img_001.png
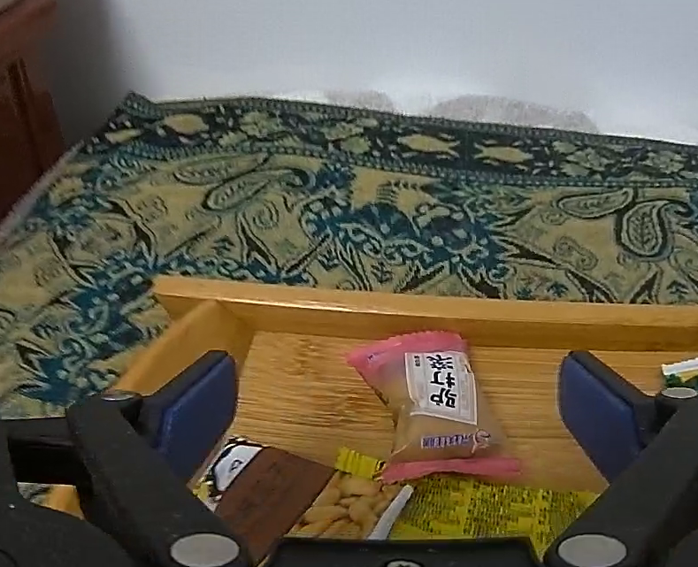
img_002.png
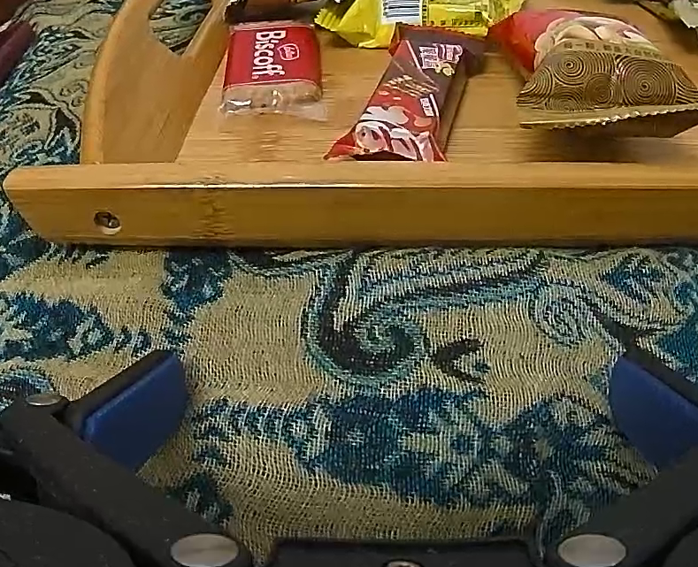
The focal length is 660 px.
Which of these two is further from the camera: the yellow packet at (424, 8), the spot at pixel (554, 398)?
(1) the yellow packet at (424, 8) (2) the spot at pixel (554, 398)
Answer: (1) the yellow packet at (424, 8)
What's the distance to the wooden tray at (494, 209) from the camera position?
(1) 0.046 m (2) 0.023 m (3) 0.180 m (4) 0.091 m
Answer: (3) 0.180 m
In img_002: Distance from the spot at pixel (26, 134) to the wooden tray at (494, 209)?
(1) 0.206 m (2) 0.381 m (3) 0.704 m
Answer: (1) 0.206 m
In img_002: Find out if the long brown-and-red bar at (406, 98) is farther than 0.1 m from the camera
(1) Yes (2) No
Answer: (1) Yes
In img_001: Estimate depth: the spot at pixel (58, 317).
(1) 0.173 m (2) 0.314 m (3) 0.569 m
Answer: (2) 0.314 m
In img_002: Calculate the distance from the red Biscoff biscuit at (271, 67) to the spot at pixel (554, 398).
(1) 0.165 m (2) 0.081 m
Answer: (1) 0.165 m
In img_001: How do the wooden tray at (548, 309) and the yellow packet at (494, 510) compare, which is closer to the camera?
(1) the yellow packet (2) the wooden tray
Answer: (1) the yellow packet
